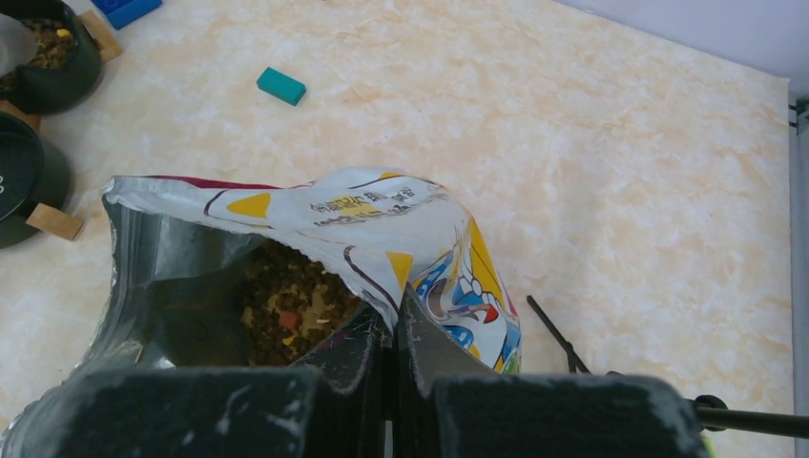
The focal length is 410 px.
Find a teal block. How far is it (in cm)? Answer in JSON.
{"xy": [277, 83], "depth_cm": 46.8}
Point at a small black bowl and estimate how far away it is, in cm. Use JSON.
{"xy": [49, 90], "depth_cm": 40.9}
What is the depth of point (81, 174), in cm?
42.4
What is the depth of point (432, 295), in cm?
16.9
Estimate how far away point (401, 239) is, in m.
0.140
